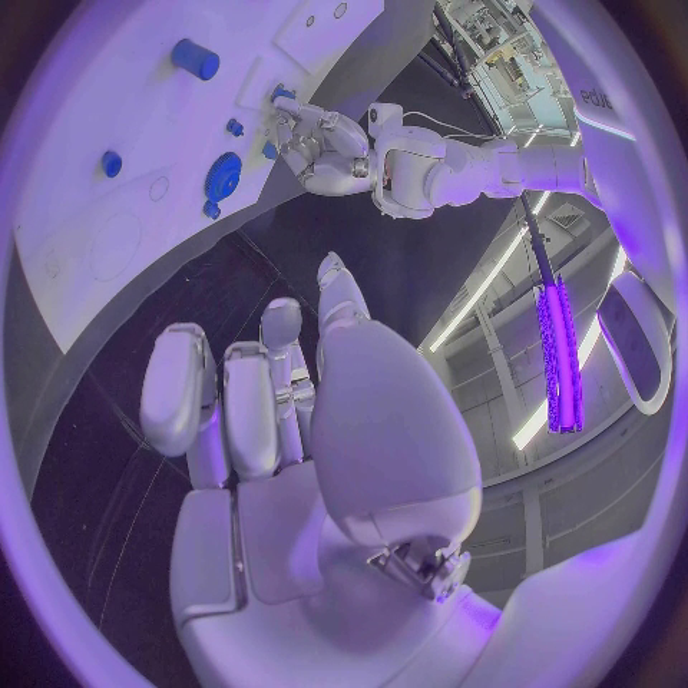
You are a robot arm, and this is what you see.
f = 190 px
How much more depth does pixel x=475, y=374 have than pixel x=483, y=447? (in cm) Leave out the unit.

35.6

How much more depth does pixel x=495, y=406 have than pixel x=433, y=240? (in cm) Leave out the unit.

102.5

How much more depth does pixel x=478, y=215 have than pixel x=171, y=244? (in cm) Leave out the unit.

83.2

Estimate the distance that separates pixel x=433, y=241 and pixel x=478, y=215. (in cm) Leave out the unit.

43.9

